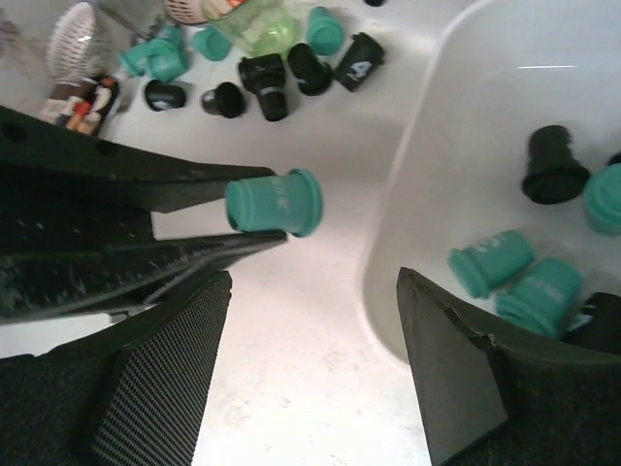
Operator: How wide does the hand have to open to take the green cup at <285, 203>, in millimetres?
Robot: about 26 millimetres
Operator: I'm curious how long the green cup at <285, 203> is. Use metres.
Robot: about 0.047 metres
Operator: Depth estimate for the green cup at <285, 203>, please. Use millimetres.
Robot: about 183 millimetres
